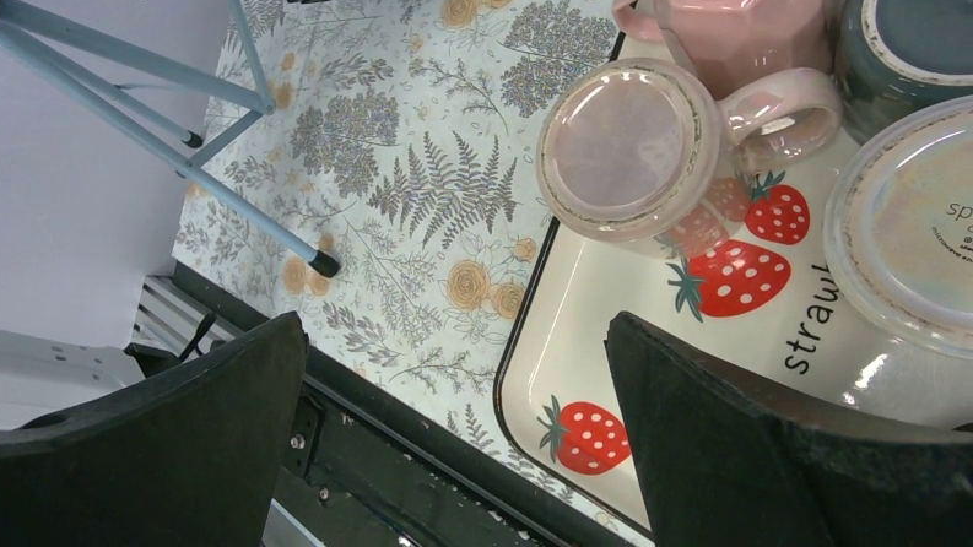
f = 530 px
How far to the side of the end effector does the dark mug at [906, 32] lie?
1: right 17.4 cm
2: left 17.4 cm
1
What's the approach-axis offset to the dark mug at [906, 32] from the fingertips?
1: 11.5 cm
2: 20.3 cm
1
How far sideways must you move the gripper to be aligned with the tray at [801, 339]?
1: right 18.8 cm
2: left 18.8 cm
1
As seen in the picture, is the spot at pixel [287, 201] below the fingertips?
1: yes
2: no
2
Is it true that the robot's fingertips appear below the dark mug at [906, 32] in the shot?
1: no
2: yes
2
